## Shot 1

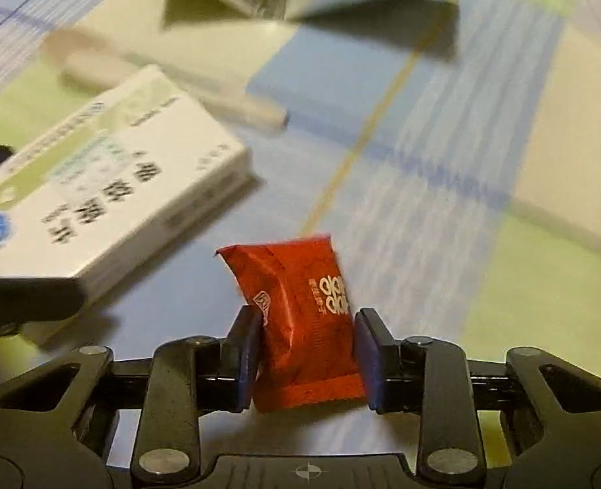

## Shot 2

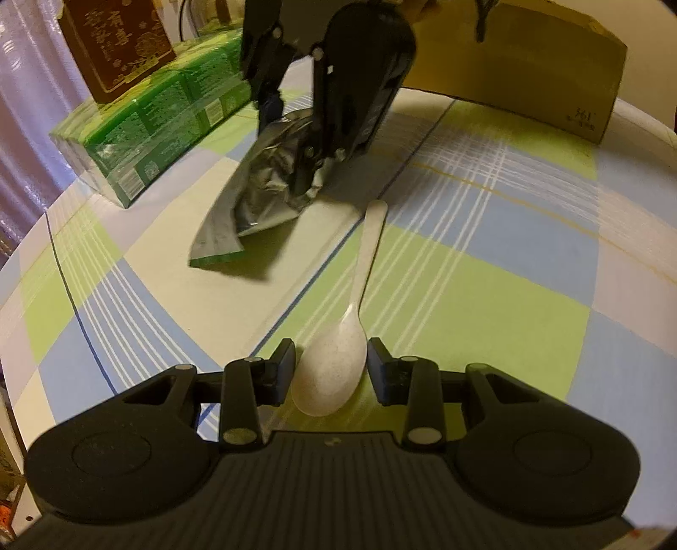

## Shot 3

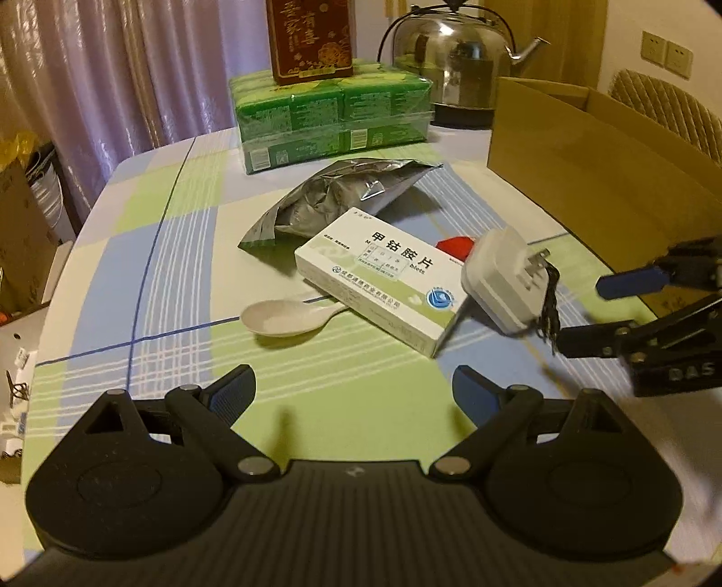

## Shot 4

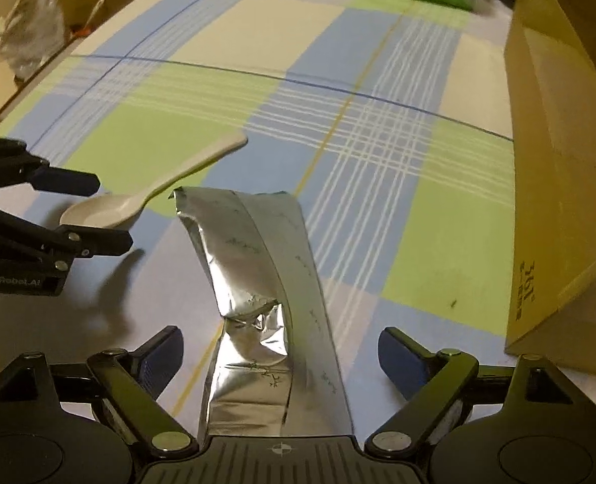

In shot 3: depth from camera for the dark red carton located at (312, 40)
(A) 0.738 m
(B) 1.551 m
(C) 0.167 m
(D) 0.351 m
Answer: D
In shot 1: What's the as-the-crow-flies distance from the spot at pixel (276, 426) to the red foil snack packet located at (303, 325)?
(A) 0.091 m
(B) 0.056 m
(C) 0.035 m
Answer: B
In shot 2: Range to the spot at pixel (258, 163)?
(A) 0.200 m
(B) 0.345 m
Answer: A
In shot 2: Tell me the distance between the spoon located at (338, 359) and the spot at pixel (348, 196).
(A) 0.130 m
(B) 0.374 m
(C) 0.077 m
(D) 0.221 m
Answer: A
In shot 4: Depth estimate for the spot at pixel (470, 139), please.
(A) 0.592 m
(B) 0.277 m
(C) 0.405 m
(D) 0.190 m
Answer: B
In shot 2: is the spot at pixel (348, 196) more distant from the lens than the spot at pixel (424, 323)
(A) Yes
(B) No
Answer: A
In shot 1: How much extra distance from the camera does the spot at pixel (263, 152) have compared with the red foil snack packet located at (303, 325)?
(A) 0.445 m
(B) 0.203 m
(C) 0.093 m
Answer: C
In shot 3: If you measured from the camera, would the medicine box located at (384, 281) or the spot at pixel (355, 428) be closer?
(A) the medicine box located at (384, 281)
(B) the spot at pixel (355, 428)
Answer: B
